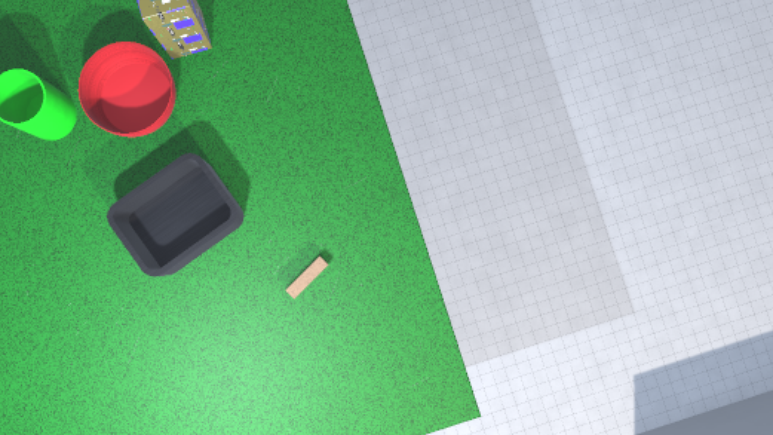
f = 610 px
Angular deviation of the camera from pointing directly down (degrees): 7
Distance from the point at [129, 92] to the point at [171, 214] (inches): 7.3
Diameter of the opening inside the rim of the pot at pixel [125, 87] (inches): 4.9
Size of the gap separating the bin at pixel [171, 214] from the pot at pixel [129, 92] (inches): 2.3
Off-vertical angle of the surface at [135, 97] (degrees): 90
